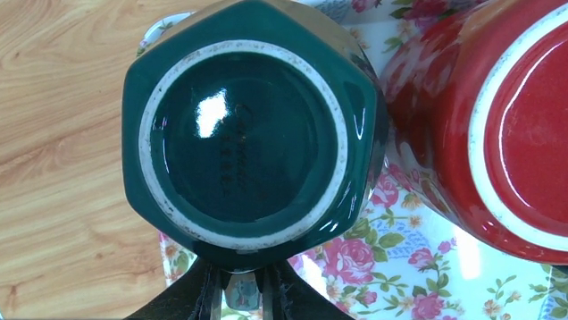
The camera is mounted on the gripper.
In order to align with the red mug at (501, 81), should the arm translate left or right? Right.
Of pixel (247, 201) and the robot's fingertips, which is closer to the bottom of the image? The robot's fingertips.
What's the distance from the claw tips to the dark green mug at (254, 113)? 0.069 meters.
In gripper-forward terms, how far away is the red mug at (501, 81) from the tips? 0.006 meters.
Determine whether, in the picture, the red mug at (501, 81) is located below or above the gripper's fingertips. Above.
